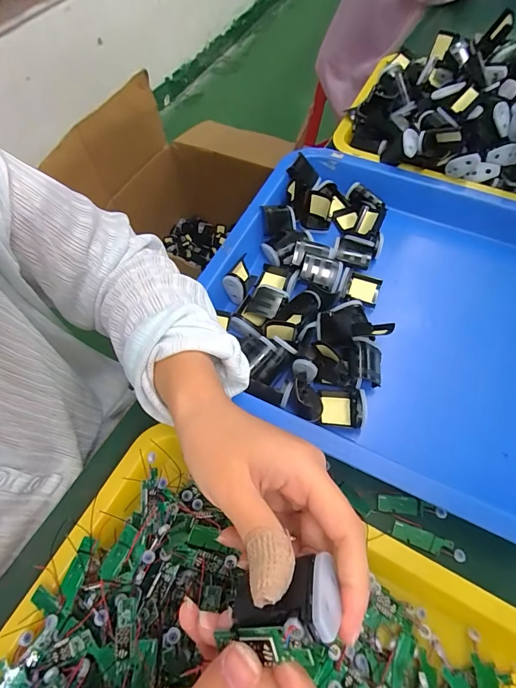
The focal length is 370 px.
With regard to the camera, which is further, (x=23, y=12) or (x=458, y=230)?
(x=23, y=12)

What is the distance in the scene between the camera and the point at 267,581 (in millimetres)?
142

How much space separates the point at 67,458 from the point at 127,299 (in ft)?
0.472

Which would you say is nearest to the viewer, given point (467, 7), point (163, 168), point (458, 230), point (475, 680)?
point (475, 680)

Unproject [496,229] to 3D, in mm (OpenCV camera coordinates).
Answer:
(267, -128, 411)

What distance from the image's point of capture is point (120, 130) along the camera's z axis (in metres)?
0.894

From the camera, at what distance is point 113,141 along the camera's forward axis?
2.914ft

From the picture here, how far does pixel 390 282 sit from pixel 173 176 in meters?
0.936

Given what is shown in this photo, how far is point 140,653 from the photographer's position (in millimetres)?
217

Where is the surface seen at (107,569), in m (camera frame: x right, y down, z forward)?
(-0.098, 0.147, 0.239)

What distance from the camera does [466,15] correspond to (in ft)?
2.307

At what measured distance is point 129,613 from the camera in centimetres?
22.5

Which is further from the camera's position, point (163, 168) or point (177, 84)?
point (177, 84)

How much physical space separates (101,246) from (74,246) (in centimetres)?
2.4

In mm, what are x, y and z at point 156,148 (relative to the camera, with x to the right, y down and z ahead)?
(-265, -510, 957)

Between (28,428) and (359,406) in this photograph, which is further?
(359,406)

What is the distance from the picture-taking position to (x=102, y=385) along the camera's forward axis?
0.394 m

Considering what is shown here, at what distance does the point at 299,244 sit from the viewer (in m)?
0.392

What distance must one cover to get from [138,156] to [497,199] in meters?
0.838

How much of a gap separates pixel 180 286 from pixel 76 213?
0.092 metres

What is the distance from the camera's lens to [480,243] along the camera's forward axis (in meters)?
0.425

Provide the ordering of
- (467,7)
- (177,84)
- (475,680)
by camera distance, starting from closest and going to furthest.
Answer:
(475,680)
(467,7)
(177,84)

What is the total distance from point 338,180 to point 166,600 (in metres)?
0.453
